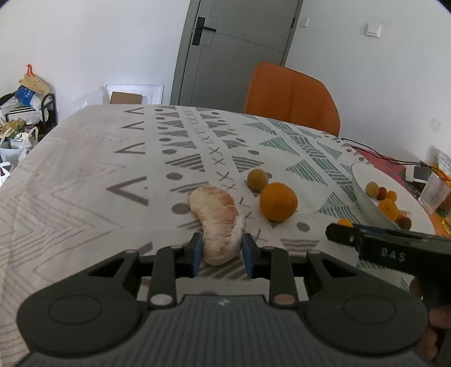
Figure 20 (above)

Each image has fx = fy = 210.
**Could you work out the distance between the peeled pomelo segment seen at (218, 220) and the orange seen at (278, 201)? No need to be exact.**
7 cm.

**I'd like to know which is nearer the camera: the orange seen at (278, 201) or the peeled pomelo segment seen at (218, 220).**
The peeled pomelo segment.

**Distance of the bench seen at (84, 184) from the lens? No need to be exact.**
19 cm.

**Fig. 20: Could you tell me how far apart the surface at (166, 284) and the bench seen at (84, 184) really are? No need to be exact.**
18 cm.

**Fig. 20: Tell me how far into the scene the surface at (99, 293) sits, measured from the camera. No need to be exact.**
6 cm.

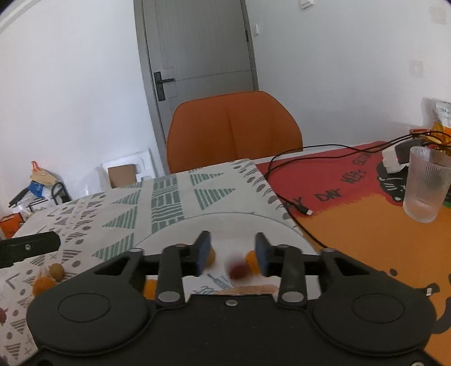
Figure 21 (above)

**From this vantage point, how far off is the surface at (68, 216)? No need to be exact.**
38 cm.

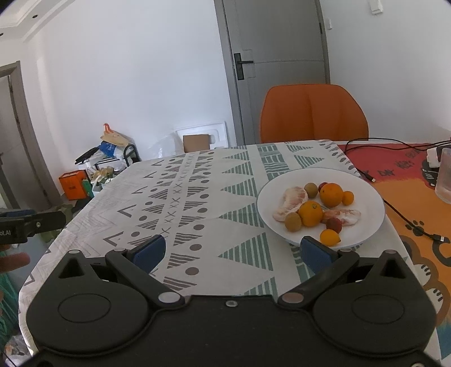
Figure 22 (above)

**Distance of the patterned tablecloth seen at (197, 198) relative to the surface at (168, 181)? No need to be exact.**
13 cm.

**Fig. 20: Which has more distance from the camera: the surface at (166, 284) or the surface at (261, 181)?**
The surface at (261, 181).

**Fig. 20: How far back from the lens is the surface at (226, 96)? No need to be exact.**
163 cm.

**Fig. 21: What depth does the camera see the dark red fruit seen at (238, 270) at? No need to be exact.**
21 cm.

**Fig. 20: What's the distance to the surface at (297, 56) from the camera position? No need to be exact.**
138 cm.

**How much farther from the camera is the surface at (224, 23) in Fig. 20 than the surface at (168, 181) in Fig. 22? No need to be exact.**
70 cm.

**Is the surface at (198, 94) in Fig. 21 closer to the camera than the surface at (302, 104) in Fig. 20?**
No.

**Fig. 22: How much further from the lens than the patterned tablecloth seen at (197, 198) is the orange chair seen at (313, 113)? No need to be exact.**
39 cm.

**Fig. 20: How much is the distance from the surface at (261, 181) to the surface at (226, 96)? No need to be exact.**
157 cm.

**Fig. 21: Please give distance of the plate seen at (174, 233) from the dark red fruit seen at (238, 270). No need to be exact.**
9 cm.

